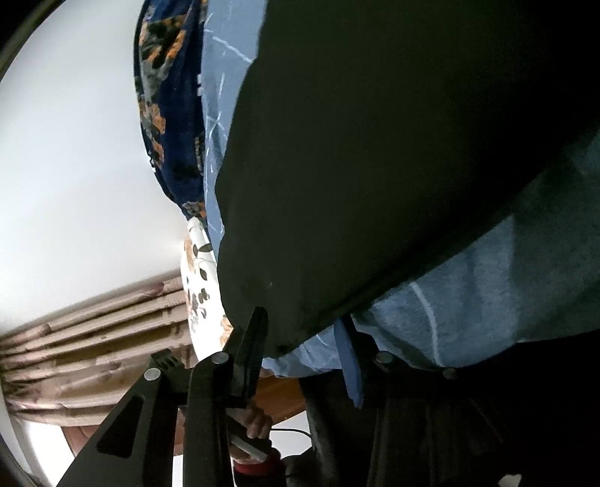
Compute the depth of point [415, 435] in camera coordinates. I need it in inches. Around 1.7 inches
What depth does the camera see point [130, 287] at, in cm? Around 109.1 centimetres
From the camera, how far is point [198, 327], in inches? Around 33.7 inches
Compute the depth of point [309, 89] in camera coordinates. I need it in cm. Around 8.9 centimetres
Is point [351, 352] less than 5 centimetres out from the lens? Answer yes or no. No
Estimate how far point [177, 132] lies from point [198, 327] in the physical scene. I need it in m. Around 0.741 metres
